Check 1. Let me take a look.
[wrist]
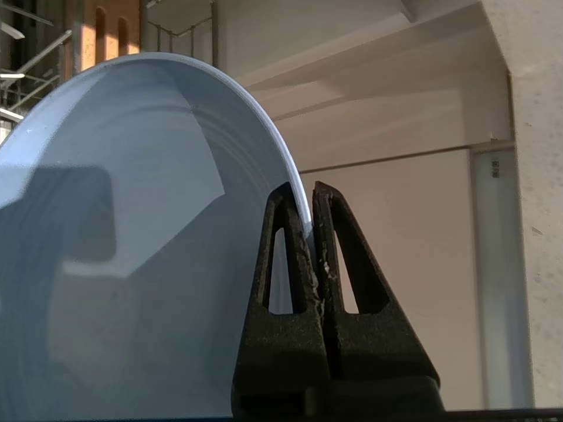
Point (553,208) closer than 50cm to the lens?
Yes
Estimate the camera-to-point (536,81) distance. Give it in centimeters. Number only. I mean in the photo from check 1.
27.5
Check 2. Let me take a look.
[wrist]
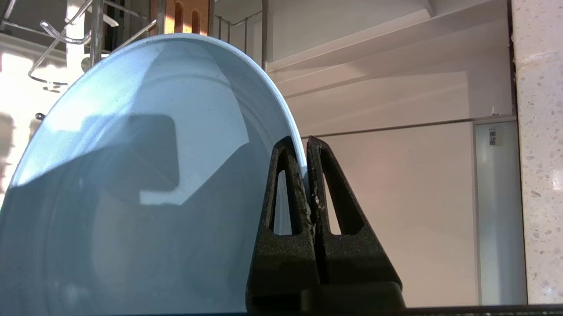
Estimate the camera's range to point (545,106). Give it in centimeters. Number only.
23.7
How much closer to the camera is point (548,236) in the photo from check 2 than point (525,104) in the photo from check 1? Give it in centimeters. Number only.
4.5
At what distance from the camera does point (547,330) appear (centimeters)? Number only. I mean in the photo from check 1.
26.6
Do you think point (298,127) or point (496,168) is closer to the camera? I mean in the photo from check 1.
point (496,168)
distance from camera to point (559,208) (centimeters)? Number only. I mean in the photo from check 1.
26.3
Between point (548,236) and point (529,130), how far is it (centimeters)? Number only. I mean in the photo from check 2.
9.0
